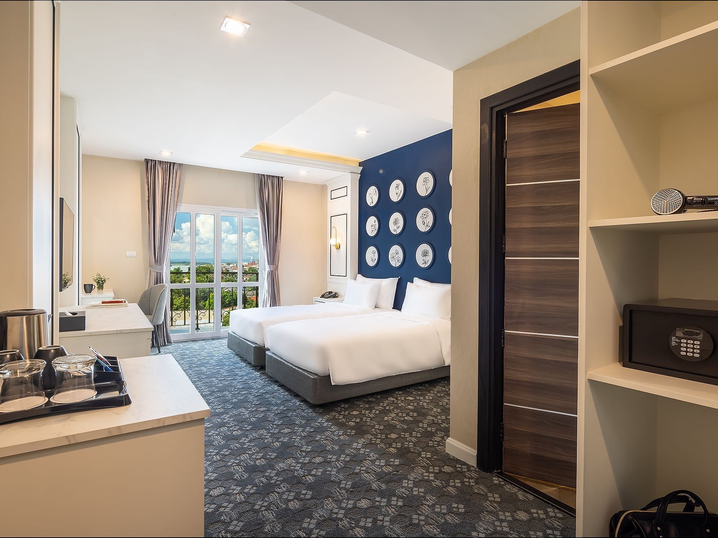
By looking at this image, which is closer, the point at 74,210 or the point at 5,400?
the point at 5,400

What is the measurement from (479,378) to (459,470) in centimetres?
52

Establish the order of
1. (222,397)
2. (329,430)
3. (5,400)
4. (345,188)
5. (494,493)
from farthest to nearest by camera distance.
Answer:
(345,188)
(222,397)
(329,430)
(494,493)
(5,400)

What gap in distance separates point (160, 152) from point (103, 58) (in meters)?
2.99

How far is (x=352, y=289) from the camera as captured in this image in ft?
18.5

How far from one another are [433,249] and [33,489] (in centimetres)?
433

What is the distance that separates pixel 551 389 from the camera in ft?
6.46

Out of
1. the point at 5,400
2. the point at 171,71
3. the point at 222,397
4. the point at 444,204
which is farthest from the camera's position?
the point at 444,204

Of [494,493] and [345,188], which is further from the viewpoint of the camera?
[345,188]

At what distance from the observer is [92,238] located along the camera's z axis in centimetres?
512

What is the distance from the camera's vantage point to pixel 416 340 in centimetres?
364

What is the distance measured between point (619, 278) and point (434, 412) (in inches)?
90.1

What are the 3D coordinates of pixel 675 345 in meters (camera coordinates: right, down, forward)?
(0.81, 0.20, 1.01)

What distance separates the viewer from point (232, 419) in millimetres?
2887

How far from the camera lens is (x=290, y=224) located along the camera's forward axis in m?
6.71

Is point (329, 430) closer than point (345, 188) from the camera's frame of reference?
Yes

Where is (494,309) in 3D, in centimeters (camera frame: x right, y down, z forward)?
(71, 21, 205)

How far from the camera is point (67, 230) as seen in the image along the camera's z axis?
2.38 metres

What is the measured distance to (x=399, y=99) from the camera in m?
3.41

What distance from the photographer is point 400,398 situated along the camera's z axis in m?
3.37

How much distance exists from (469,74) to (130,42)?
195cm

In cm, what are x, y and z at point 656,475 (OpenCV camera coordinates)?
(97, 67, 128)

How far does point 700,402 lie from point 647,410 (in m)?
0.39
